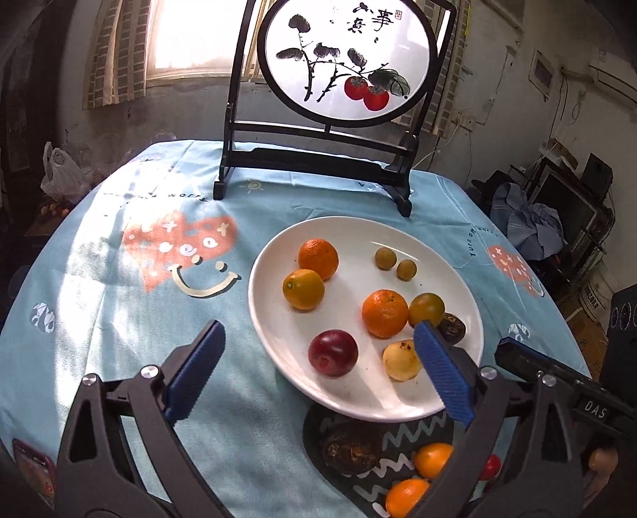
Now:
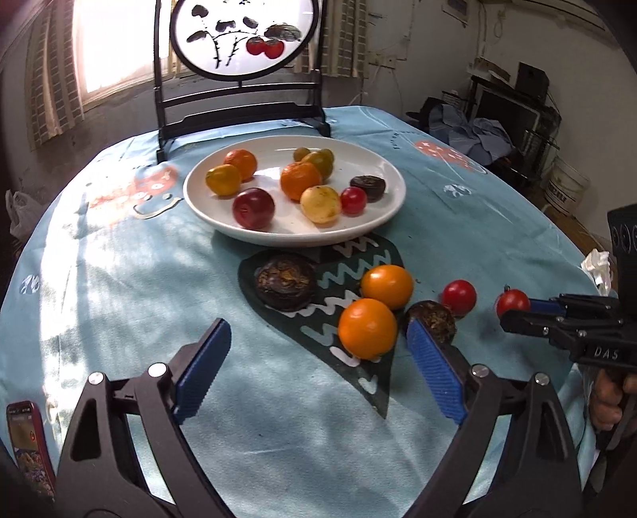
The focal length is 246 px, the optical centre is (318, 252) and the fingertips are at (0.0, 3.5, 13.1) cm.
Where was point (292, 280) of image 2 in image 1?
[362, 456]
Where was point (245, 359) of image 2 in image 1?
[298, 506]
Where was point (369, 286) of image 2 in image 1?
[424, 464]
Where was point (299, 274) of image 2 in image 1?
[369, 452]
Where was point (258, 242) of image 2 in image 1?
[335, 410]
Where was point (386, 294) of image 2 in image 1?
[435, 472]
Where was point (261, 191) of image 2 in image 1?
[346, 337]
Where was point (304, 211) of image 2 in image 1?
[384, 362]
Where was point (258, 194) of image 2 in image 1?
[344, 342]
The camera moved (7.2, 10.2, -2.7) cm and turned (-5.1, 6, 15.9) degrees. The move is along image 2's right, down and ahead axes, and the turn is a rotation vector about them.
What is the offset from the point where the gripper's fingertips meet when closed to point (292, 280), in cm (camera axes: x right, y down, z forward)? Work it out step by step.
In image 1: (362, 456)
Lens distortion: too large to triangulate
Depth ≈ 17.2 cm
Right of the camera = (x - centre x) × depth / focal length = (292 - 318) × 17.2 / 246 = -1.8 cm
Down from the camera = (y - centre y) × depth / focal length = (280 - 252) × 17.2 / 246 = 2.0 cm
Offset = (right, down, depth) - fingertips = (-1.8, 2.0, 17.2) - (0.0, 3.5, 13.1) = (-1.8, -1.5, 4.1) cm
Would the fingertips close on that exact spot? no
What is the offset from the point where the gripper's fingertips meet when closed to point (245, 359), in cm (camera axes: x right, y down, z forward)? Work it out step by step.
In image 1: (298, 506)
Lens distortion: too large to triangulate
Depth ≈ 14.7 cm
Right of the camera ≈ -4.9 cm
Down from the camera ≈ 7.1 cm
Offset = (right, down, depth) - fingertips = (-4.9, 7.1, 14.7) - (0.0, 3.5, 13.1) = (-4.9, 3.6, 1.6) cm
Would the fingertips close on that exact spot? no
